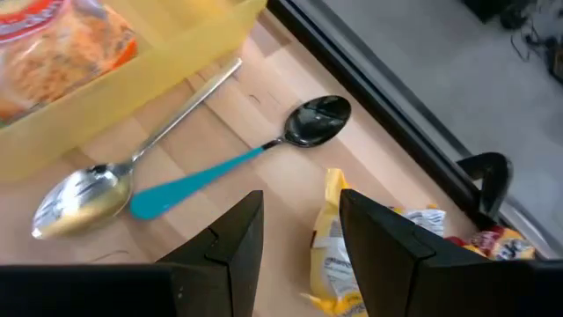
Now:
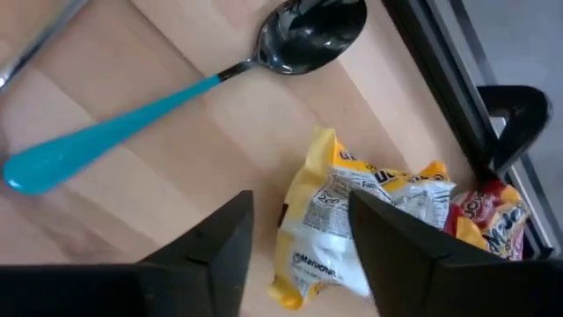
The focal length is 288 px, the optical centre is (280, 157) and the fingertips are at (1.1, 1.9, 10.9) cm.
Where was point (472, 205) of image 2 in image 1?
[475, 240]
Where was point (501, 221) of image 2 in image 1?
[504, 249]
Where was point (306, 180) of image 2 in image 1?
[327, 212]
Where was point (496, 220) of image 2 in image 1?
[498, 248]
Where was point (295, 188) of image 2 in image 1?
[320, 219]
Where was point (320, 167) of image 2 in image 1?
[336, 196]
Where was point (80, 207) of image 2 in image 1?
[169, 232]
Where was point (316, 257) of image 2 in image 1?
[342, 257]
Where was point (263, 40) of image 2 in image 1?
[289, 126]
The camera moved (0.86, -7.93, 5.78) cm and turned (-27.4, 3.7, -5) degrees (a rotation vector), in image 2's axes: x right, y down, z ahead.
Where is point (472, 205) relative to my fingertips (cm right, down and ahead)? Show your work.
Same point in image 1: (475, 240)
Lens distortion: small
Without the rotation = (475, 240) rotated by (27.4, -3.7, 5) degrees = (442, 114)
Parallax in y = 114 − 205 = -91 px
Pixels from centre = 114 − 157 = -43 px
Depth = (focal length × move down − pixels from centre × move ahead) ÷ parallax = (288 × (-7.93) − (-43) × 5.78) ÷ (-91) = (-2283.84 − (-248.54)) ÷ (-91) = -2035.3 ÷ (-91) = 22.4 cm
Right of the camera ≈ 15.2 cm
Down from the camera ≈ 3.8 cm
From the fingertips = (right, down, depth) − fingertips = (15.2, 3.8, 22.4) − (1.1, 1.9, 10.9) = (14.1, 1.9, 11.5) cm
Would closing now pinch that exact spot? no
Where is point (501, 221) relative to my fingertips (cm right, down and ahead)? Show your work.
Same point in image 1: (504, 249)
Lens distortion: small
Without the rotation = (504, 249) rotated by (27.4, -3.7, 5) degrees = (464, 124)
Parallax in y = 124 − 221 = -97 px
Pixels from centre = 124 − 157 = -33 px
Depth = (focal length × move down − pixels from centre × move ahead) ÷ parallax = (288 × (-7.93) − (-33) × 5.78) ÷ (-97) = (-2283.84 − (-190.74)) ÷ (-97) = -2093.1 ÷ (-97) = 21.6 cm
Right of the camera ≈ 16.9 cm
Down from the camera ≈ 4.9 cm
From the fingertips = (right, down, depth) − fingertips = (16.9, 4.9, 21.6) − (1.1, 1.9, 10.9) = (15.8, 3.0, 10.7) cm
Would closing now pinch that exact spot? no
